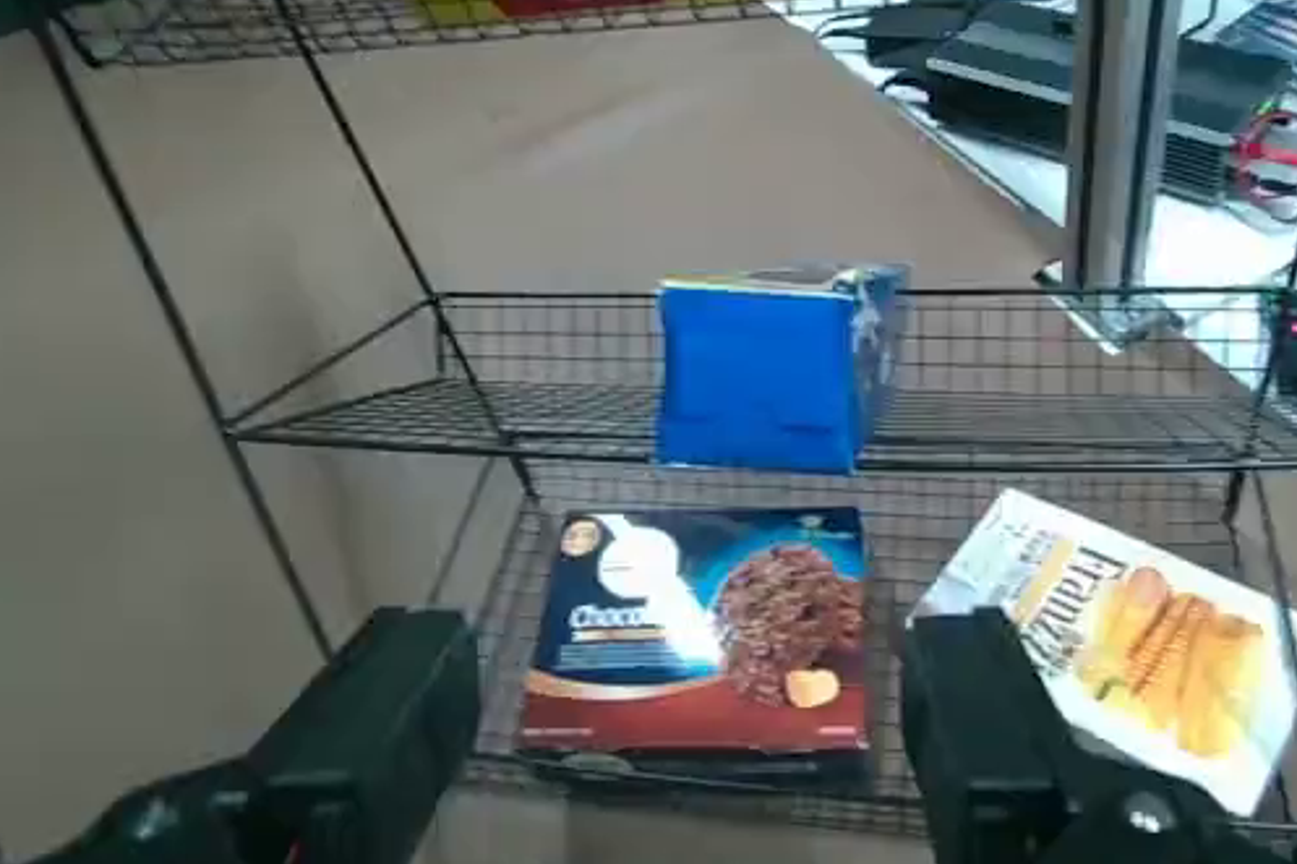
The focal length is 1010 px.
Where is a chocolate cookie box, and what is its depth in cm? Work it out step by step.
Location: (700, 651)
Edges: (536, 646), (859, 646)
Size in pixels = 859 - 536 = 323 px
Real size ~ 15.1 cm
Distance = focal length * real size / size in pixels = 1010 * 15.1 / 323 = 47.2 cm
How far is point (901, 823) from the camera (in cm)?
45.0
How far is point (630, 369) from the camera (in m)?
0.69
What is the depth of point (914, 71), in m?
0.89
